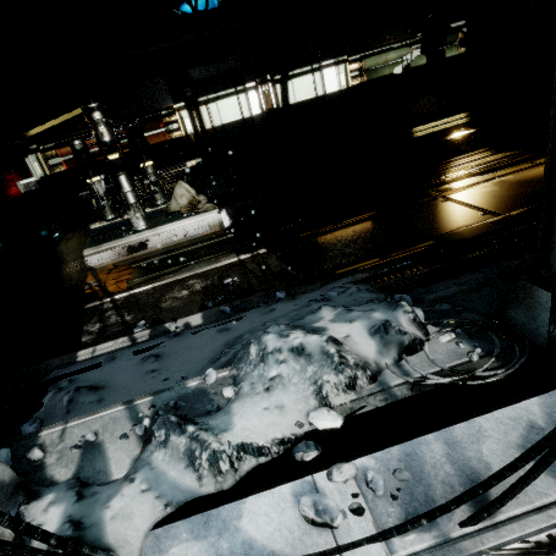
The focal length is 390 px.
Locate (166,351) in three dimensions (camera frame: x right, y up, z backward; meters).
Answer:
(-1.26, -0.83, -4.30)

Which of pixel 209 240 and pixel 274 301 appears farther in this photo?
pixel 209 240

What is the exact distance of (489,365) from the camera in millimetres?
2494

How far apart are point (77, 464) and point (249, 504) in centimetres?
131

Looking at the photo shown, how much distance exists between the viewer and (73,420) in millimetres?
2940

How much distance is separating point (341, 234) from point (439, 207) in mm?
1605

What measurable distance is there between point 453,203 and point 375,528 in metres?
5.71

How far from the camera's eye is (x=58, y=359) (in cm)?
472

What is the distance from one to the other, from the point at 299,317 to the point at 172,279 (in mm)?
3145

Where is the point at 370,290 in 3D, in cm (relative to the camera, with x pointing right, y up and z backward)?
(102, -14, -439)

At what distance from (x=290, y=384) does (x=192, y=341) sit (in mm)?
2088

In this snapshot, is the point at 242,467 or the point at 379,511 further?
the point at 242,467

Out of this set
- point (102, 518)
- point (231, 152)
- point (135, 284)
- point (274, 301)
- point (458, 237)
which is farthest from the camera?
point (231, 152)

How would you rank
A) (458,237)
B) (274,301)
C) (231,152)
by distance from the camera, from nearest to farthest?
(274,301), (458,237), (231,152)

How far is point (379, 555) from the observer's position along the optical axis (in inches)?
65.4

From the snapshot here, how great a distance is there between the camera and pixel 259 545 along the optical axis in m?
1.80

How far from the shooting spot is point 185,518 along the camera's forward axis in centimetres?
200

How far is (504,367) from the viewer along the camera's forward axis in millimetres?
2480

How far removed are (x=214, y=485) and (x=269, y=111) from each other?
8.56 meters

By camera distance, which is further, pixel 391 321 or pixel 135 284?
pixel 135 284

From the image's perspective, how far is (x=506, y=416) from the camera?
7.08 ft

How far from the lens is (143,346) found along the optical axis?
460 centimetres

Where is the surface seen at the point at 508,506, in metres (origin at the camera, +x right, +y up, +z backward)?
(1.02, -1.02, -1.74)
